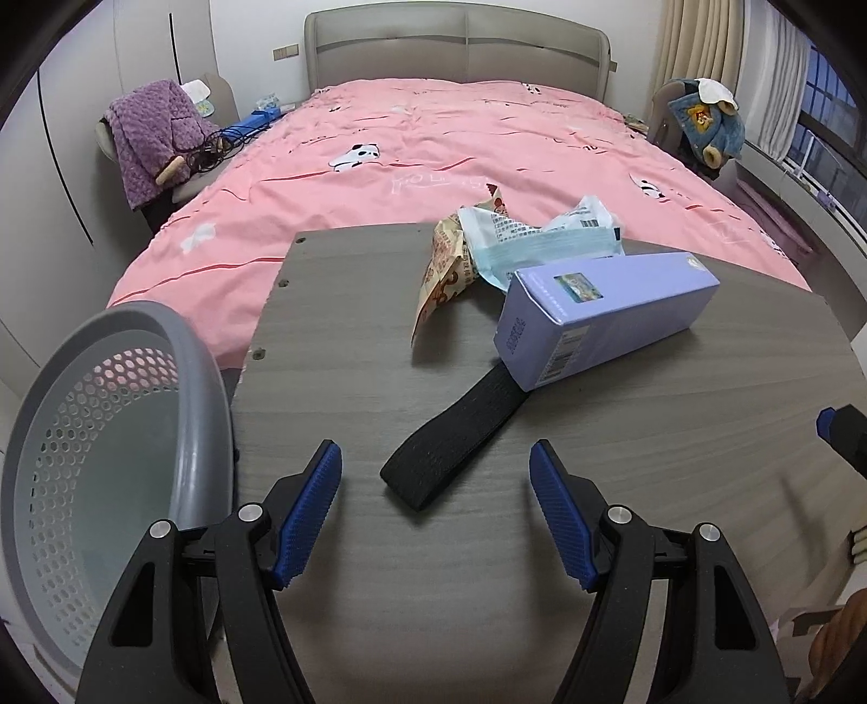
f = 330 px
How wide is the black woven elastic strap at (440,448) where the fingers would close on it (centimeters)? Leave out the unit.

2.0

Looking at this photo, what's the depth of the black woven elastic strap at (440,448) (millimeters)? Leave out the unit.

119

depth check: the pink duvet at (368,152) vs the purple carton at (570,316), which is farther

pink duvet

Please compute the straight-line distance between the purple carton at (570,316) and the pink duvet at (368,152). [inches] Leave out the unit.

21.7

